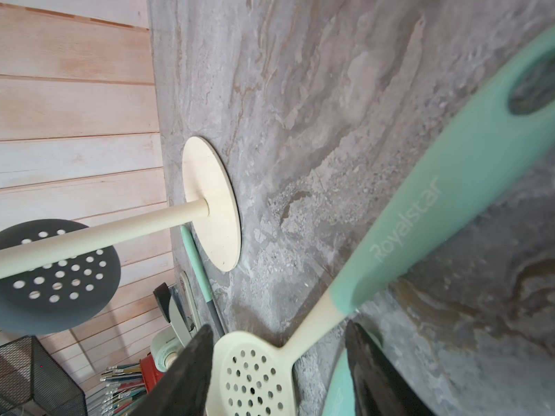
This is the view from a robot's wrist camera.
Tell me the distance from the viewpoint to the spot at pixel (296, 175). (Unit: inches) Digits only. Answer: 5.3
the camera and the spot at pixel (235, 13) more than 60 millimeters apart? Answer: Yes.
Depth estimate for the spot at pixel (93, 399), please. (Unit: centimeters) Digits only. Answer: 68.4
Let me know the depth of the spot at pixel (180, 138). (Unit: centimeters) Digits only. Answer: 29.1
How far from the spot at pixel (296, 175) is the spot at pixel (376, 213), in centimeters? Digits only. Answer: 5.1
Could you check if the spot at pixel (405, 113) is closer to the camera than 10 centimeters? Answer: Yes.
